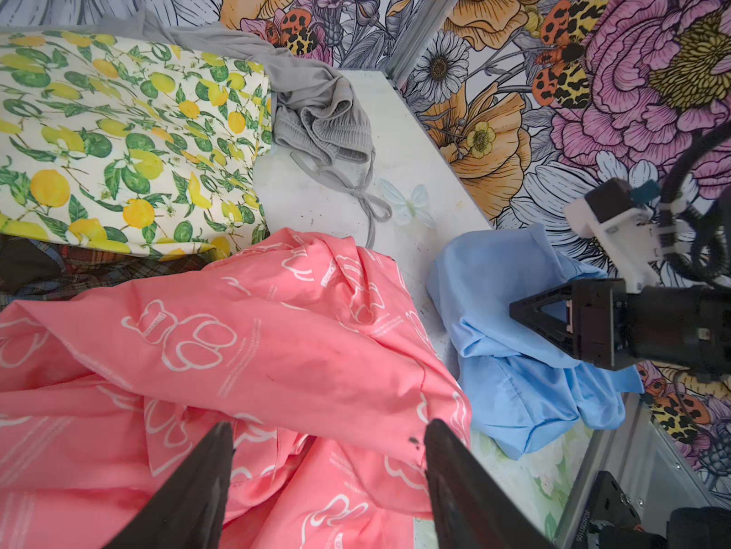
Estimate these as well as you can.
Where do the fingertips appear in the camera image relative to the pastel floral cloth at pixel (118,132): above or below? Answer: below
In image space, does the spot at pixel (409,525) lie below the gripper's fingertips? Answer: yes
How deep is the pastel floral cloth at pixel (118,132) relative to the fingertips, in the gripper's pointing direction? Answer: 8.2 inches
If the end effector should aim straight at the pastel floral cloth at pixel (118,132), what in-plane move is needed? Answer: 6.7 inches left / 2.6 inches up
